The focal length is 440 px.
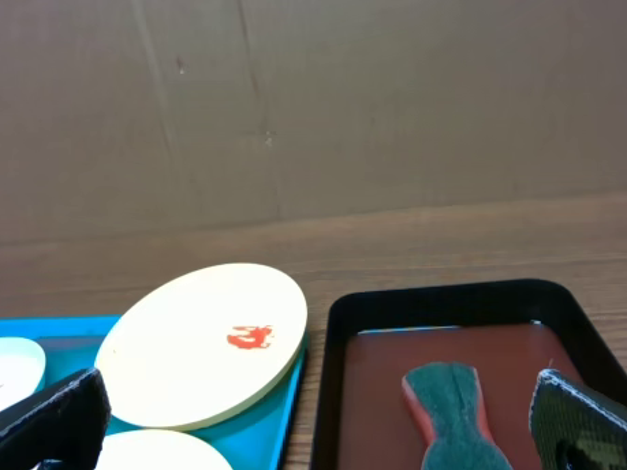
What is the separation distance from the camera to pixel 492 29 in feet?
1.675

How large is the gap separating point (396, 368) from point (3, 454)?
311 millimetres

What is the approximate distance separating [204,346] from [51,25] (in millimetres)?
493

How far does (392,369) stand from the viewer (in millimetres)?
347

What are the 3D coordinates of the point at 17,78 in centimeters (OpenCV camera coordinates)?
(-42.3, -22.3, 62.7)

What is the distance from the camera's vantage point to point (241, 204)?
0.660 meters

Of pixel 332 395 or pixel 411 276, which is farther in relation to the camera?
pixel 411 276

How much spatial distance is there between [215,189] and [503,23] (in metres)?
0.432

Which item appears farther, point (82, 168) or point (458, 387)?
point (82, 168)

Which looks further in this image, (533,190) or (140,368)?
(533,190)

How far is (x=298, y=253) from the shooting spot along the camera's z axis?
559mm

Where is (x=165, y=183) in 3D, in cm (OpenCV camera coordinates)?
(-22.1, -7.7, 66.4)

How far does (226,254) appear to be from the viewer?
59.0 cm

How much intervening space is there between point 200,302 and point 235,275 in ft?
0.146

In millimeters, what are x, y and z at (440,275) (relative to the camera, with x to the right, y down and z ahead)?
(132, 42, 461)

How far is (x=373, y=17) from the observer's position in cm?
52.4

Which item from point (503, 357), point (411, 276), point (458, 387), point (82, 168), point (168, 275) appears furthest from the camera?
point (82, 168)

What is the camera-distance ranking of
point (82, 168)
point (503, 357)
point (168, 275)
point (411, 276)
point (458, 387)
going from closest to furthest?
point (458, 387) → point (503, 357) → point (411, 276) → point (168, 275) → point (82, 168)

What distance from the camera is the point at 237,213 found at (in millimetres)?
668

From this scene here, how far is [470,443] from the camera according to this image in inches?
10.00

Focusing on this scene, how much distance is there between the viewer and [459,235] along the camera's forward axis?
53.0cm

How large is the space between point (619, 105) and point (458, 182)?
206 mm

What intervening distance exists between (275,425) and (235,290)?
163 mm
